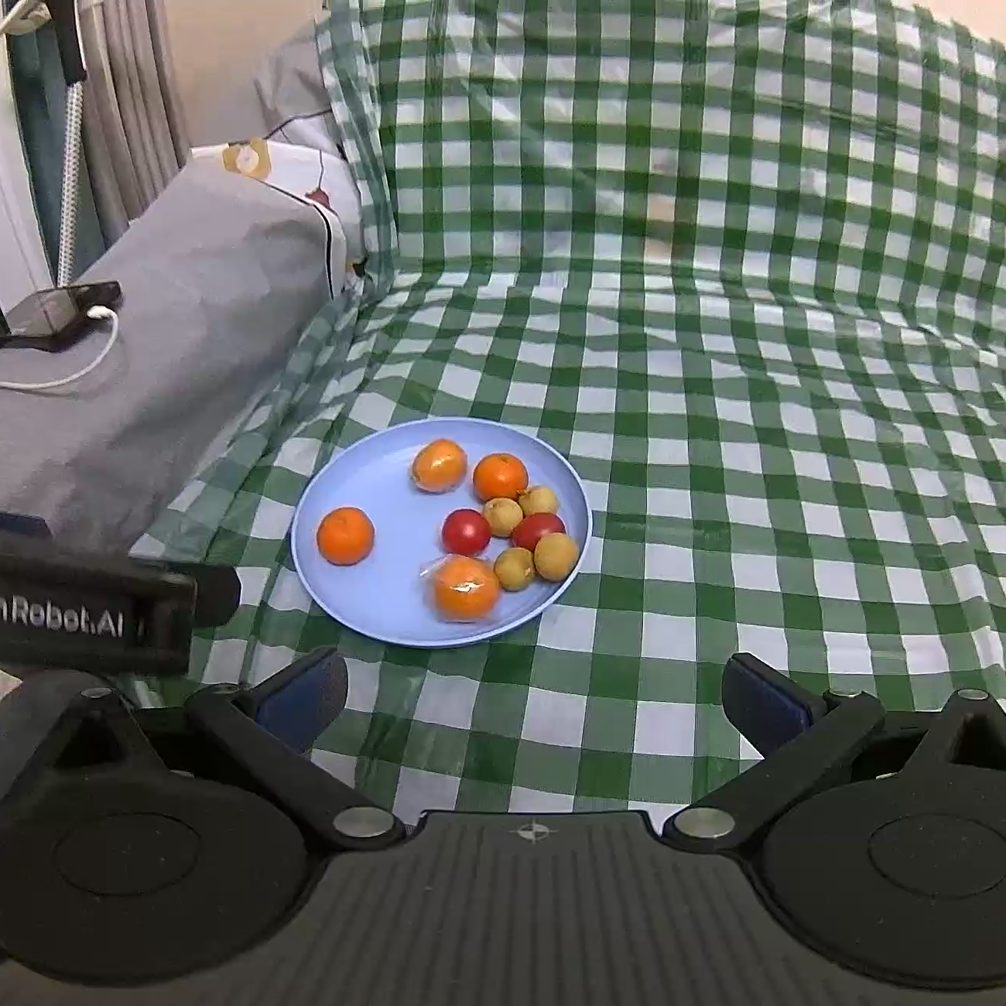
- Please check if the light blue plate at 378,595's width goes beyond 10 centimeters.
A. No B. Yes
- B.
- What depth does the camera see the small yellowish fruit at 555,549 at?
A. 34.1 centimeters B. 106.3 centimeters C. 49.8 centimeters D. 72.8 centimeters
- A.
